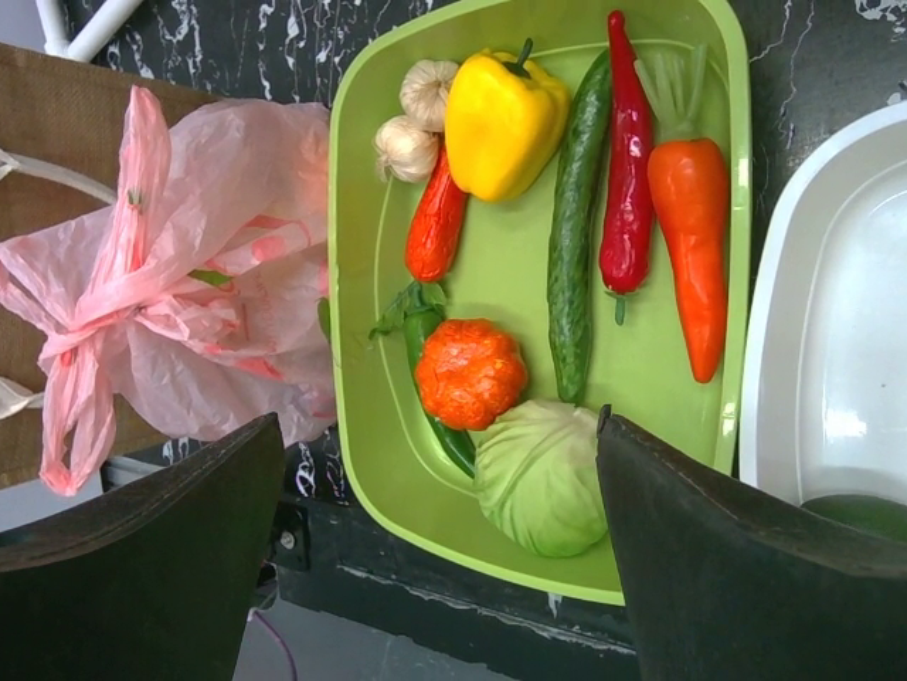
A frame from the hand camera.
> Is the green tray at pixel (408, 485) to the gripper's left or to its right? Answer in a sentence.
To bring the tool in line with the green tray at pixel (408, 485), nudge it left.
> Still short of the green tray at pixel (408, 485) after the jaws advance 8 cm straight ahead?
yes
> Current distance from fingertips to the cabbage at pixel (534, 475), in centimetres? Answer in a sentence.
The distance from the fingertips to the cabbage at pixel (534, 475) is 23.8 cm.
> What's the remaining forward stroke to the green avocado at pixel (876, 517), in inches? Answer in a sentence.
Moving straight along its axis, the tool tip reaches the level of the green avocado at pixel (876, 517) after 1.9 in.
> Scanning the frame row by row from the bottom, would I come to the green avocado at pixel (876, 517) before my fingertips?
Yes.
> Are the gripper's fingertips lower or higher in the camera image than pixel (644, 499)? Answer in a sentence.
In the camera image, the gripper's fingertips appear higher than pixel (644, 499).
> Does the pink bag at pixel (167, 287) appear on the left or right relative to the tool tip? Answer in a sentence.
In this image, the pink bag at pixel (167, 287) sits on the gripper's left.
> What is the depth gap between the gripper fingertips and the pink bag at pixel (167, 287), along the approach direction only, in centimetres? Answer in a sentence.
The forward offset of the pink bag at pixel (167, 287) from the gripper's fingertips along the gripper's axis is 19.3 cm.
